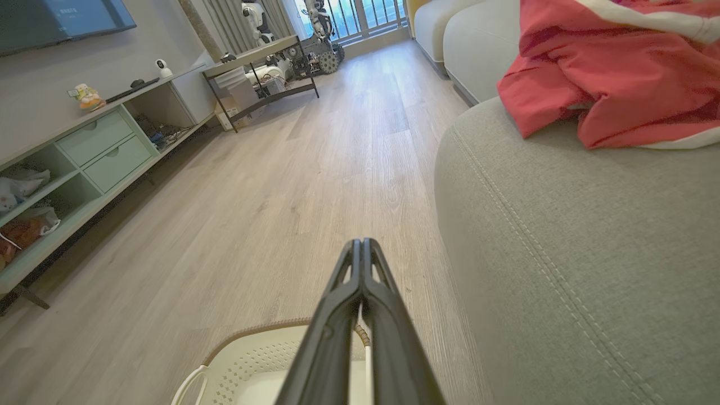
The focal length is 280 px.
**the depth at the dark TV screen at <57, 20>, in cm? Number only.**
154.2

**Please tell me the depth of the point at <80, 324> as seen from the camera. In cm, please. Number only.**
92.1

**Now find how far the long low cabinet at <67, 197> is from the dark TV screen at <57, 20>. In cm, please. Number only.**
110.9

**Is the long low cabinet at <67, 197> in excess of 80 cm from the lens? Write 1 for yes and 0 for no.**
1

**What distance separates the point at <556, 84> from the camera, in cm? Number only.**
28.7

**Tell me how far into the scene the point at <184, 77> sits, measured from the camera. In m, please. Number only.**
1.982

